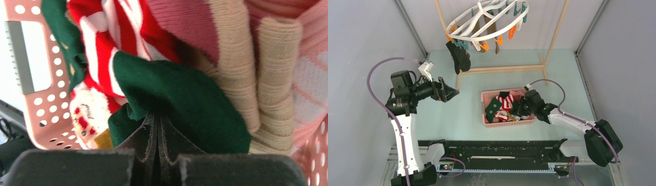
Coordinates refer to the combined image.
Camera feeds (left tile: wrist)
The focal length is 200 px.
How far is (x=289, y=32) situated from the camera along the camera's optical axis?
0.246 feet

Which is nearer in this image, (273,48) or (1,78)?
(273,48)

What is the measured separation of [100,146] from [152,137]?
3.02 inches

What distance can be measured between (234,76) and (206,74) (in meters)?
0.01

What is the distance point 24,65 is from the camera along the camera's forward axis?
0.21 meters

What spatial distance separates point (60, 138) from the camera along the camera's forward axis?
9.36 inches

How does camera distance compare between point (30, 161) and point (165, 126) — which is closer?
point (30, 161)

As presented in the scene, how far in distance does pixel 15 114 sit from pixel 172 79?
52.8cm

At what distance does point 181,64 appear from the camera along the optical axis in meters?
0.10

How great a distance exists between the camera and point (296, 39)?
2.97 inches

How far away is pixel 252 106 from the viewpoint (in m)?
0.09

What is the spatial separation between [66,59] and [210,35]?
0.18 metres

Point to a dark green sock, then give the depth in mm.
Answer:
[184,97], 93 mm

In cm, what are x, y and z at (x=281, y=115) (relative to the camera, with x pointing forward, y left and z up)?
(9.1, -5.3, -1.0)

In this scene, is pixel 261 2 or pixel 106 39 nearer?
pixel 261 2

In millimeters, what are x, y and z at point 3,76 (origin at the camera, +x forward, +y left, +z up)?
(438, 366, 37)

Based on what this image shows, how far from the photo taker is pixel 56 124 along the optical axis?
252 mm

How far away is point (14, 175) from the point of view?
0.03 meters
